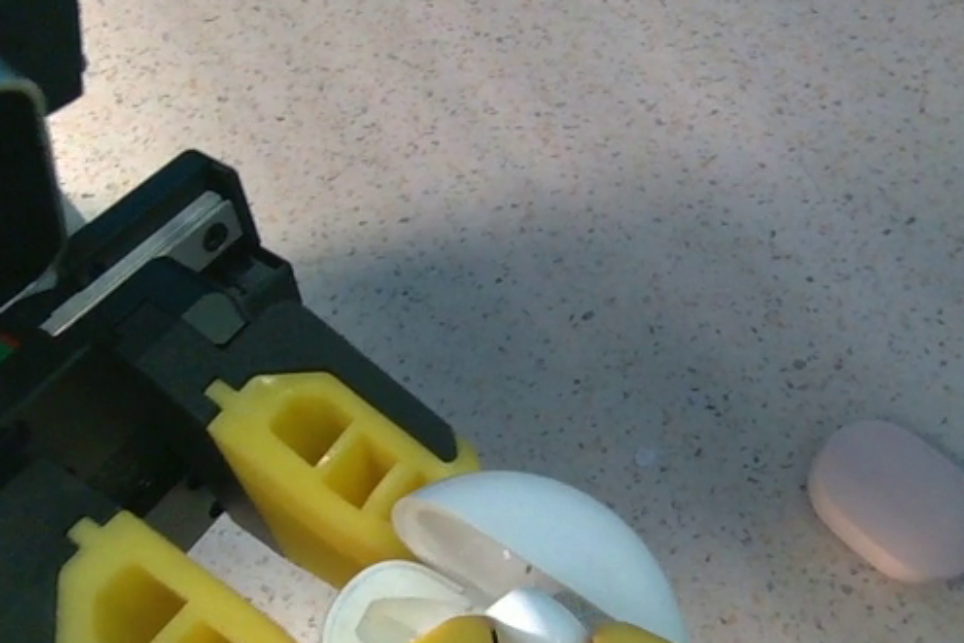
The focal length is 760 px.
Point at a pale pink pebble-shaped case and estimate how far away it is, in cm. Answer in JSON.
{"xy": [900, 502], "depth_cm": 24.7}
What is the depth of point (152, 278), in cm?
12.4
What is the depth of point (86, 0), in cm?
41.5
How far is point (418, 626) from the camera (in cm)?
10.8
